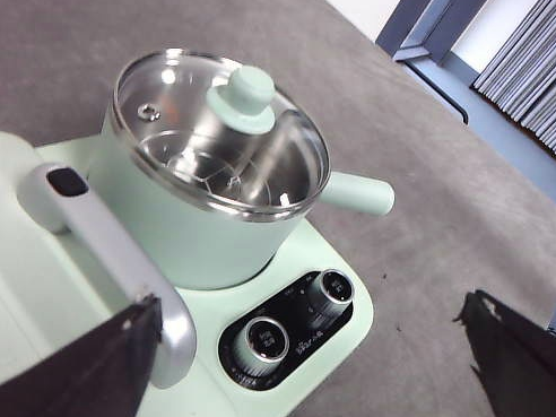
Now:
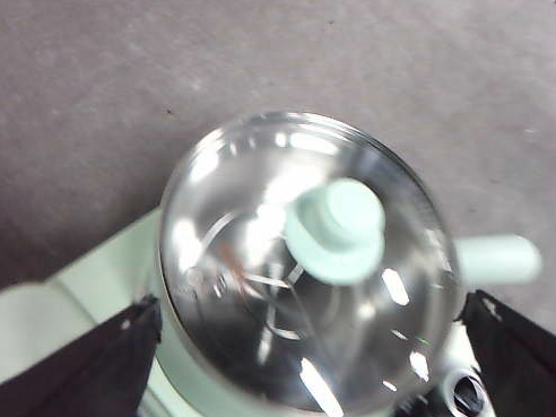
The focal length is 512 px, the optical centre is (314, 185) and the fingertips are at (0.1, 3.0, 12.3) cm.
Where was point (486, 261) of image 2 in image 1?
[349, 188]
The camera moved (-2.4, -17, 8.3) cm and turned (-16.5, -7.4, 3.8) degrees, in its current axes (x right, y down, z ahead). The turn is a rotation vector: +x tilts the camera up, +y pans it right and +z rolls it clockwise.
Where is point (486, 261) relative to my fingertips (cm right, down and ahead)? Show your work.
Same point in image 1: (349, 188)
Lens distortion: small
Corrected for the turn = (349, 188) rotated by (16.5, 7.4, -3.8) degrees = (415, 30)
Shift in y = 30 - 261 = -231 px
Pixels from centre = 30 - 185 = -155 px
Depth = (focal length · move down - pixels from centre · move ahead) / shift = (512 · (-17) - (-155) · 8.3) / (-231) = (-8704 - (-1286.5)) / (-231) = -7417.5 / (-231) = 32.1 cm
Right of the camera = (x - centre x) · depth / focal length = (486 - 314) · 32.1 / 512 = 10.8 cm
Down from the camera = (y - centre y) · depth / focal length = (261 - 185) · 32.1 / 512 = 4.8 cm
Offset = (right, down, depth) - fingertips = (10.8, 4.8, 32.1) - (0.1, 3.0, 12.3) = (10.7, 1.8, 19.8) cm
If I closed now, would that point be between the fingertips? no
